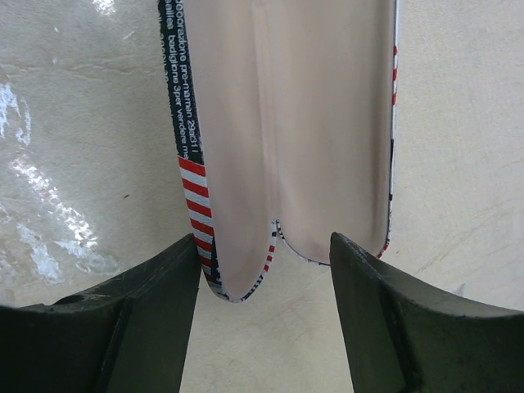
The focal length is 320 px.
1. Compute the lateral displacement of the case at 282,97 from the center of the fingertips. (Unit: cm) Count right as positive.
0.9
